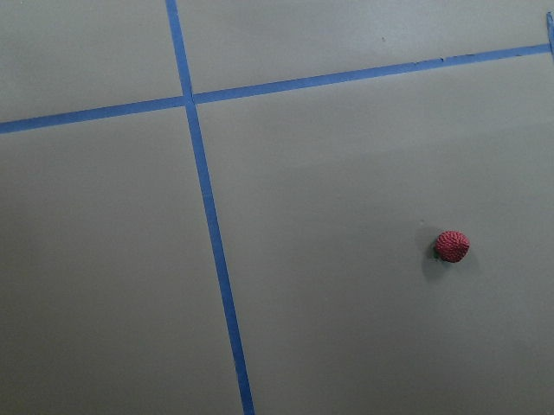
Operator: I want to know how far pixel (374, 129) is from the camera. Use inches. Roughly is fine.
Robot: The depth is 16 inches.
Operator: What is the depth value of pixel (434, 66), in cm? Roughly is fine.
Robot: The depth is 42 centimetres.
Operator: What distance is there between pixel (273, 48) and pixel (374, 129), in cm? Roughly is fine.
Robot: Roughly 13 centimetres in a straight line.
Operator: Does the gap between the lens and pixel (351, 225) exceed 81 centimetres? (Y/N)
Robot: N.
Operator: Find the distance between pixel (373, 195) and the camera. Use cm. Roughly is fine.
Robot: That's 40 centimetres.
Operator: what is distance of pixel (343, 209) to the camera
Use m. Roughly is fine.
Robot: Around 0.40 metres.
